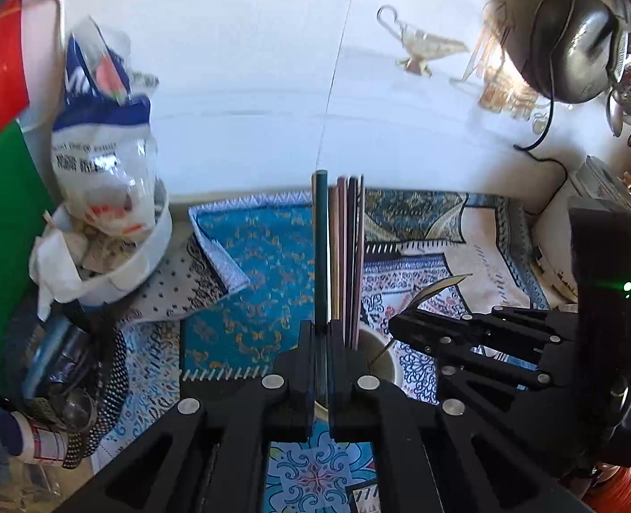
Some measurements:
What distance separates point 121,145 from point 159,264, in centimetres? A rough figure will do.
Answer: 18 cm
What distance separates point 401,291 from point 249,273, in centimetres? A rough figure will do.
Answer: 21 cm
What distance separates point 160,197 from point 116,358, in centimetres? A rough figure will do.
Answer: 19 cm
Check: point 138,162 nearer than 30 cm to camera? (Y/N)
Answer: Y
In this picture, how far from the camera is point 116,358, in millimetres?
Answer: 215 mm
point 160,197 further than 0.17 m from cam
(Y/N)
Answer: Y
